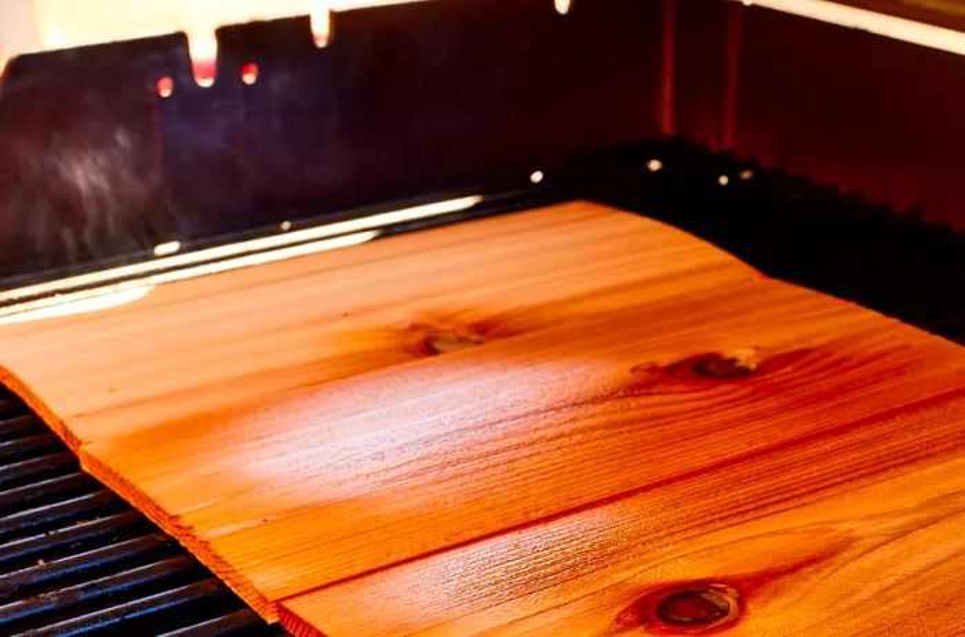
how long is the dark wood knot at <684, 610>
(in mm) 26 millimetres
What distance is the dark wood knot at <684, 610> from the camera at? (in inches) 17.9 inches
